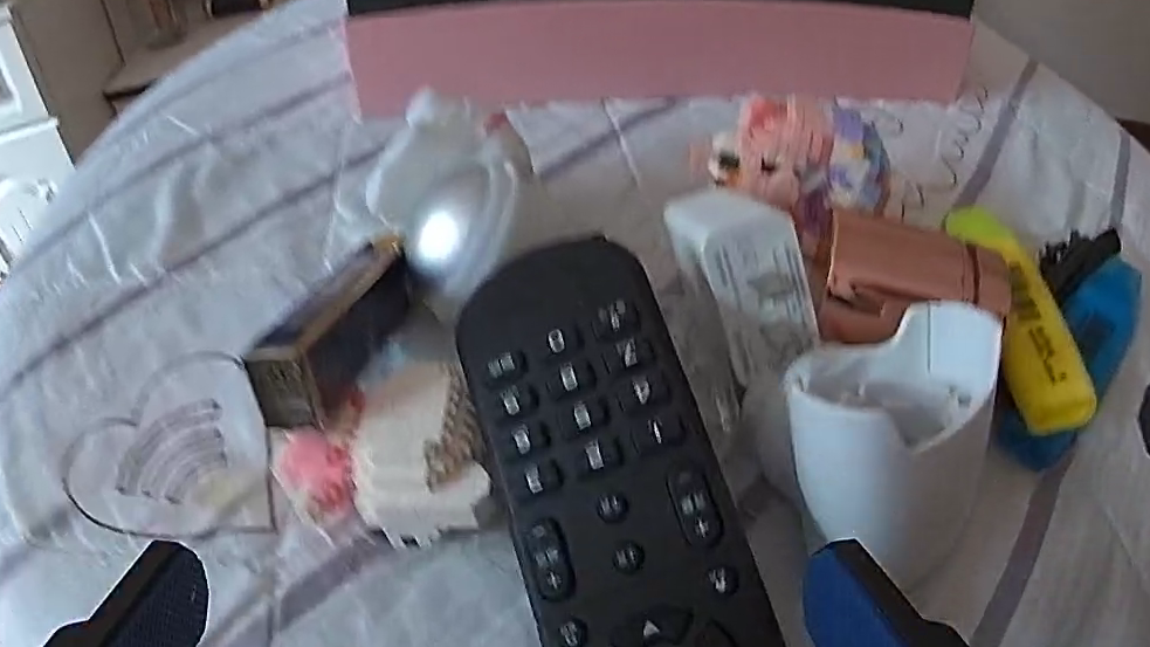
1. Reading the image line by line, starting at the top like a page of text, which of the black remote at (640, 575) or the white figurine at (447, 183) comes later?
The black remote
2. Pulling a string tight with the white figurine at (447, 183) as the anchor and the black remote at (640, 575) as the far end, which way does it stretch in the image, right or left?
Right
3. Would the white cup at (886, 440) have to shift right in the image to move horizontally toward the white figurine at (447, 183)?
No
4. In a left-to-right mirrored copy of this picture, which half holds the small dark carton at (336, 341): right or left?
Right
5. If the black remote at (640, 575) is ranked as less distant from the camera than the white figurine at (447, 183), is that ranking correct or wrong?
Correct
